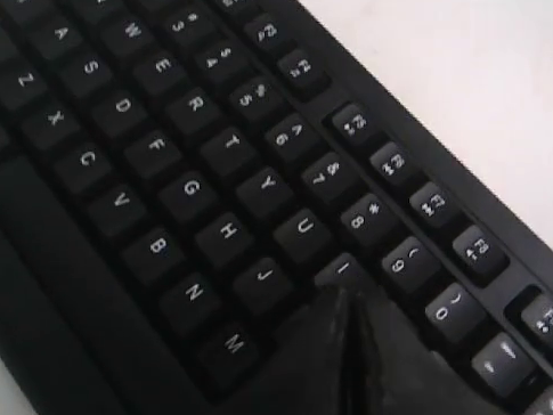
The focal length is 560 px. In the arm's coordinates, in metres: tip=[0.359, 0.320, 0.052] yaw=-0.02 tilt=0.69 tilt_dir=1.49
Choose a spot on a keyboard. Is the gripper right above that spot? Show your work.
Keyboard: at (194, 164)
Going straight down, the gripper lands at: (336, 363)
Offset right in the picture ~ -0.047 m
Offset up in the picture ~ 0.062 m
Picture right, in the arm's axes = (cos(yaw), sin(yaw)) = (cos(-0.02), sin(-0.02)) = (1.000, -0.020)
Picture up, in the arm's axes = (-sin(yaw), cos(yaw)) = (0.020, 1.000)
Move = offset right * picture right + offset up * picture up = -0.047 * (1.000, -0.020) + 0.062 * (0.020, 1.000) = (-0.046, 0.063) m
Target = tip + move = (0.359, 0.320) + (-0.046, 0.063) = (0.313, 0.383) m
Distance to move = sqrt((-0.046)**2 + 0.063**2) = 0.078 m
Lined up (within 0.02 m)? 0.078 >= 0.02, so no
